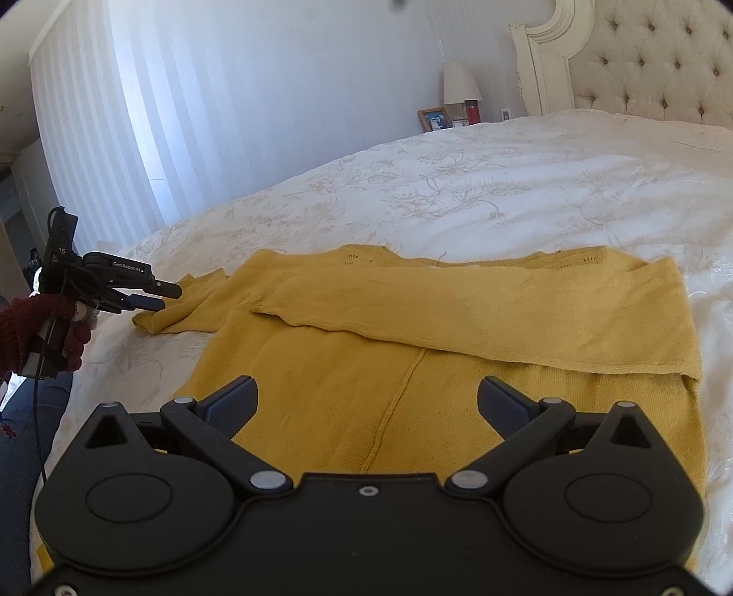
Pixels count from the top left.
front-most of the surface at (342, 107), the surface at (123, 88):
The surface at (123, 88)
depth of the surface at (170, 63):
1017 millimeters
depth at the surface at (637, 122):
661 millimeters
est. distance the surface at (512, 232) to the surface at (637, 122):
796 millimeters
camera depth of the surface at (512, 232):
376 millimeters
depth reading for the surface at (281, 148):
1428 millimeters
